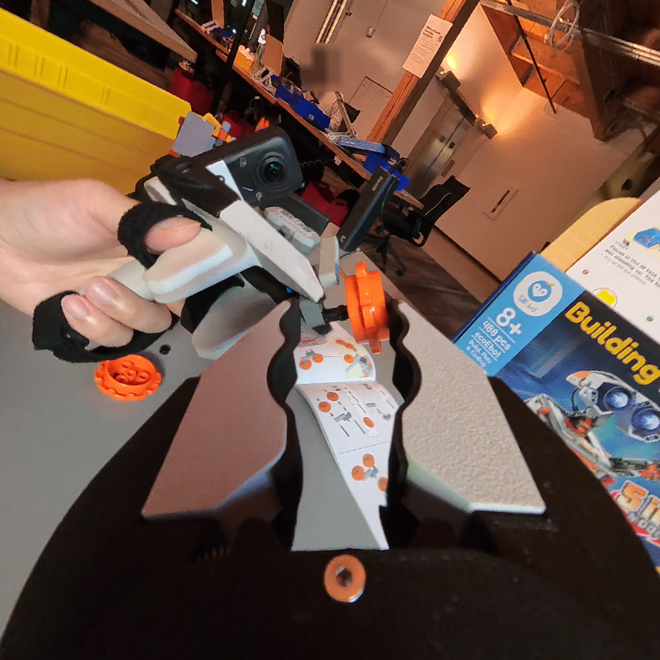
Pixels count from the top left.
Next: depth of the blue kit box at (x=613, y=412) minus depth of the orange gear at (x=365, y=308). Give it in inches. 6.5
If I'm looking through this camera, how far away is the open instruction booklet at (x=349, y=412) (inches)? 14.0
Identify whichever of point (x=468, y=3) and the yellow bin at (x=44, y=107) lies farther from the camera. point (x=468, y=3)
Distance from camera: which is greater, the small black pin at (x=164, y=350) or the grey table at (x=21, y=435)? small black pin
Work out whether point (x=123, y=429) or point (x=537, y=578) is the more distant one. point (x=123, y=429)
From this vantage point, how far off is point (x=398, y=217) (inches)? 121.7
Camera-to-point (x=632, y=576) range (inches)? 2.0
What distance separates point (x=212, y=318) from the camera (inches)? 7.7
